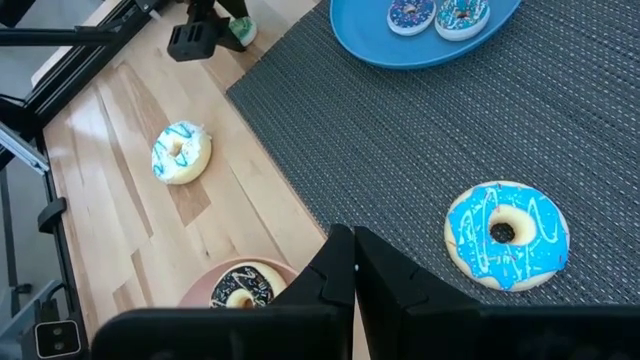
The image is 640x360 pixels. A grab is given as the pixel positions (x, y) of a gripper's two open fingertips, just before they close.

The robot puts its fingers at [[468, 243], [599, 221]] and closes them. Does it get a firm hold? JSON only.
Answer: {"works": false, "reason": "finger_hits_object"}

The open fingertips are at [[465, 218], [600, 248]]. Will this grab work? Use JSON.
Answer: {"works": false, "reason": "finger_hits_object"}

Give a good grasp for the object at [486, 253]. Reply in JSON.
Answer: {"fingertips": [[440, 220], [568, 221]]}

